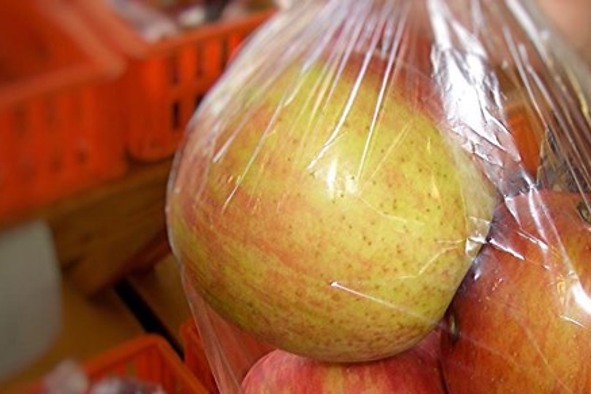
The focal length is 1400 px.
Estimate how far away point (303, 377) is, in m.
0.41
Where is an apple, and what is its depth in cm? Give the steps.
Pixel: (326, 207)
Opposite edges: (175, 164), (478, 248)
Size in the image = sqrt((478 - 175)**2 + (248 - 164)**2) = 314 px
Actual size ~ 8.7 cm
Depth = focal length * actual size / size in the image = 1400 * 8.7 / 314 = 38.8 cm
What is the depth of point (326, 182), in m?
0.38
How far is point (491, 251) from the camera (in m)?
0.41
